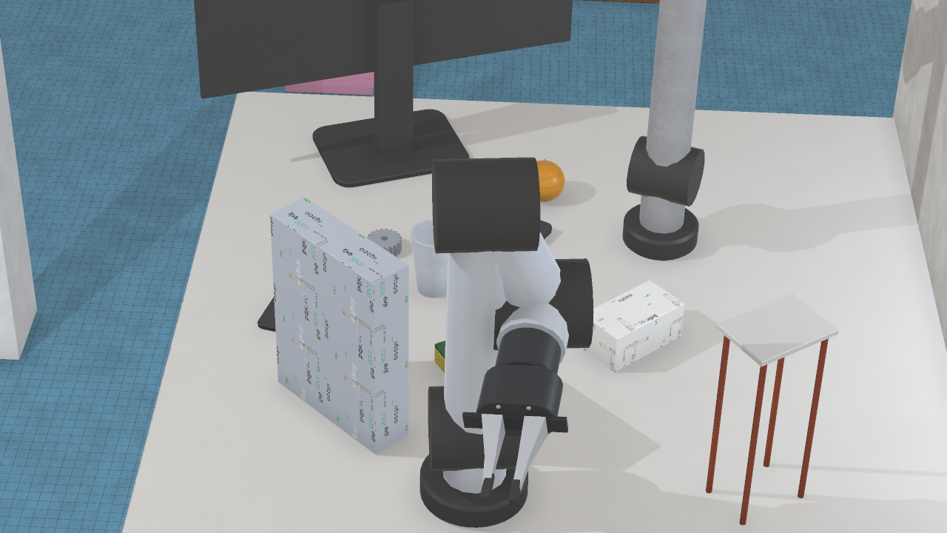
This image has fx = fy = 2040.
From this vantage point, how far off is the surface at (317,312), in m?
Approximately 2.61 m.

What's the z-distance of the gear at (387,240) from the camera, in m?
2.99 m, roughly.

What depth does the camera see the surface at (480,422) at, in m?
It's roughly 2.26 m from the lens.

